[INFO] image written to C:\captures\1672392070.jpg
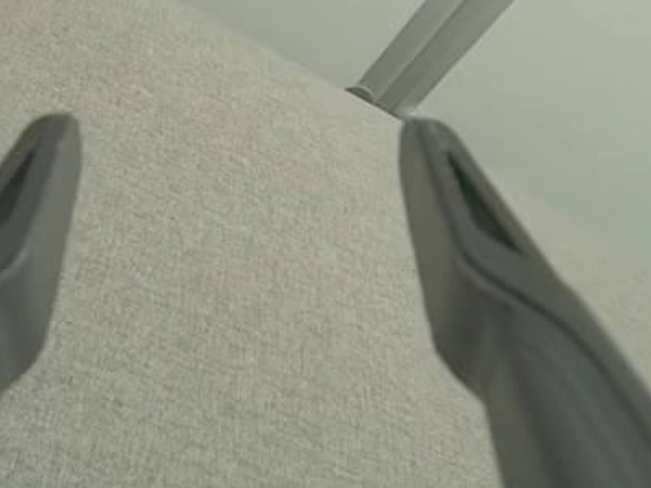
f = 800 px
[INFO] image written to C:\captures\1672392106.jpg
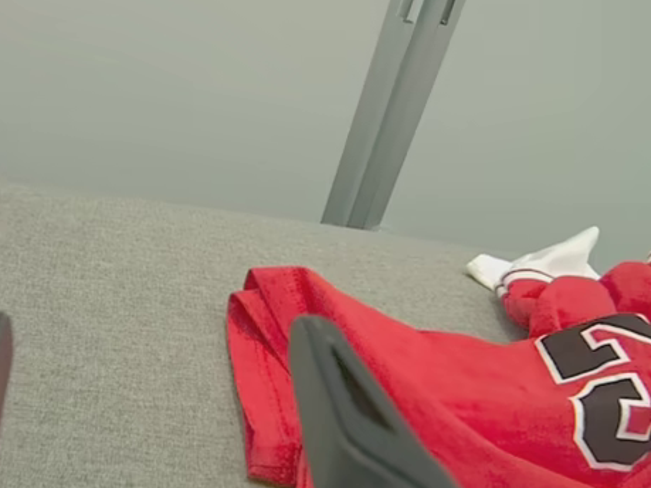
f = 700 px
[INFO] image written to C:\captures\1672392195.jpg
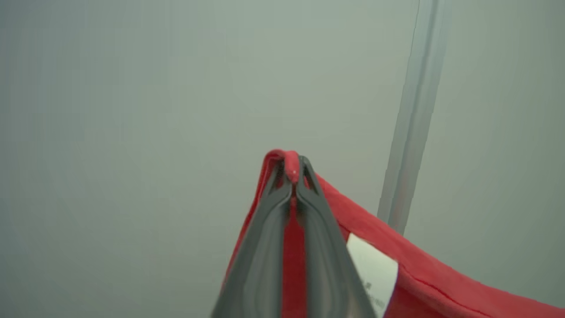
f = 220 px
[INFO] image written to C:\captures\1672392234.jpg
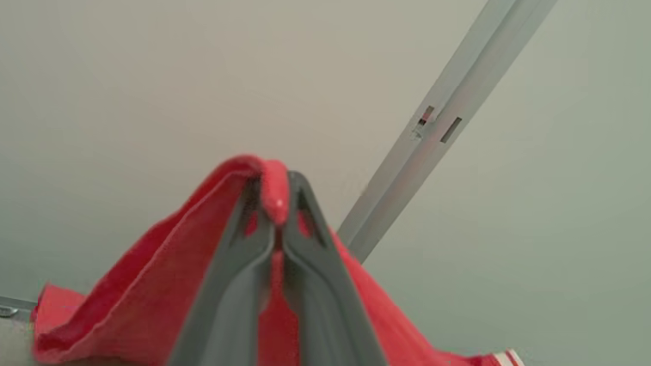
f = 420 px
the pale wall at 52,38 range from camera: 33.9 cm
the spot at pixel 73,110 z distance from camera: 37.8 cm
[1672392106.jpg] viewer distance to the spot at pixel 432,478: 8.2 cm
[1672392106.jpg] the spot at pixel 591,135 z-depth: 86.6 cm
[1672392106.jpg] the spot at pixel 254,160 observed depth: 78.1 cm
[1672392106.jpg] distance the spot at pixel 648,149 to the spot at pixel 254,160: 43.4 cm
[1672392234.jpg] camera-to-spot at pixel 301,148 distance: 46.7 cm
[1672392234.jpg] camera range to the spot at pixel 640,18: 49.1 cm
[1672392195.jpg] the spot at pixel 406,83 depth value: 39.4 cm
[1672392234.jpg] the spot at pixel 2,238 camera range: 42.8 cm
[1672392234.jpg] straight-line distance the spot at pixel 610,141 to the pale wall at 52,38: 65.1 cm
